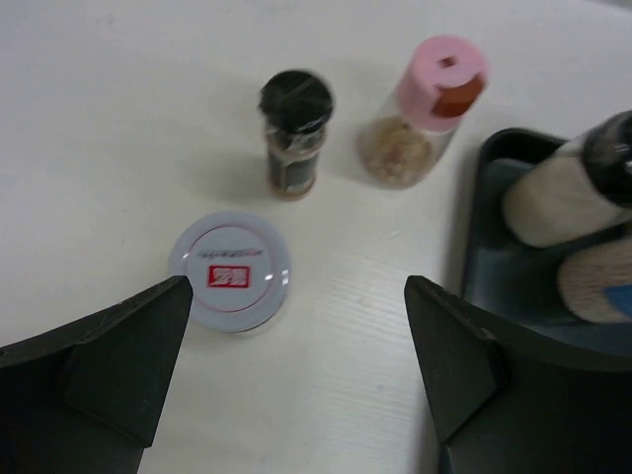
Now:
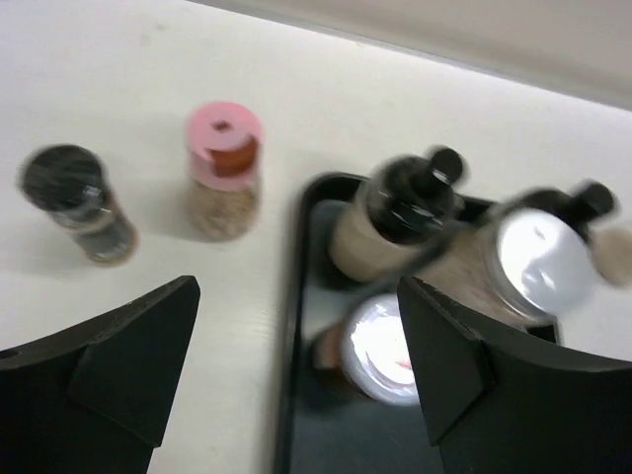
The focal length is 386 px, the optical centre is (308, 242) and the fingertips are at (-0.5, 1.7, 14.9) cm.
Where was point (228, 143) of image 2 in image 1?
[455, 80]
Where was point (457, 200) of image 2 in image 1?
out of view
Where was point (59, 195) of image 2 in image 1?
[292, 119]
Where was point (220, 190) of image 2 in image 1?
[422, 132]
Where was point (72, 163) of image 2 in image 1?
[309, 88]
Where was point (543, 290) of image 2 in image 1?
out of view
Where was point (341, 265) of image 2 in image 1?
[517, 227]
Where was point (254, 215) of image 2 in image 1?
[428, 166]
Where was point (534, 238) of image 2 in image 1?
out of view
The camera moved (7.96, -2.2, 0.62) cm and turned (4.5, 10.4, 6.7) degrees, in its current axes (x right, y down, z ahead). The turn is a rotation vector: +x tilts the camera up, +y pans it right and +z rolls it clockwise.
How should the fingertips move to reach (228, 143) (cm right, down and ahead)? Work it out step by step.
Match in image 1: (455, 80)
Lens distortion: small
Without the rotation = (455, 80) rotated by (-4.5, -10.4, -6.7) degrees = (360, 110)
Shift in x = 360 - 228 = 132 px
Pixels from centre = 360 - 308 = 52 px
Depth = (focal length * move right - pixels from centre * move ahead) / shift = (386 * 7.96 - 52 * 0.62) / 132 = (3072.56 - 32.24) / 132 = 3040.32 / 132 = 23.0 cm
Right of the camera = (x - centre x) * depth / focal length = (228 - 308) * 23.0 / 386 = -4.8 cm
Down from the camera = (y - centre y) * depth / focal length = (143 - 242) * 23.0 / 386 = -5.9 cm
From the fingertips = (right, down, depth) - fingertips = (-4.8, -5.9, 23.0) - (-0.5, 1.7, 14.9) = (-4.3, -7.6, 8.1) cm
Is that point where the fingertips would close? no
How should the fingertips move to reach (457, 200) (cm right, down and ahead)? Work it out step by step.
Match in image 1: out of view, so can't triangulate
Depth: about 25.0 cm
Right of the camera = (x - centre x) * depth / focal length = (457 - 308) * 25.0 / 386 = 9.7 cm
Down from the camera = (y - centre y) * depth / focal length = (200 - 242) * 25.0 / 386 = -2.7 cm
From the fingertips = (right, down, depth) - fingertips = (9.7, -2.7, 25.0) - (-0.5, 1.7, 14.9) = (10.2, -4.4, 10.1) cm
Is that point where the fingertips would close? no
